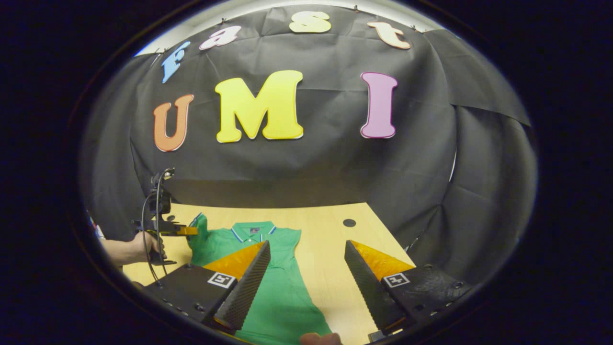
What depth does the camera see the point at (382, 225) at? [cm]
about 54.7 cm
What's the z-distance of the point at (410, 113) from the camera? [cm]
about 48.3 cm
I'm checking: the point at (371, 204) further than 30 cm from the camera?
yes
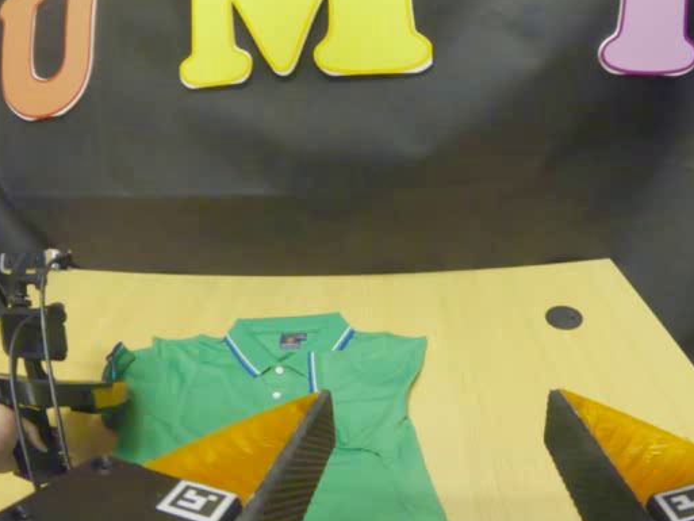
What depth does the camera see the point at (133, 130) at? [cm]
about 57.7 cm
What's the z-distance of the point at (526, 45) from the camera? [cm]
about 43.1 cm
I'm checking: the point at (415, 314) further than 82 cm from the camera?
no
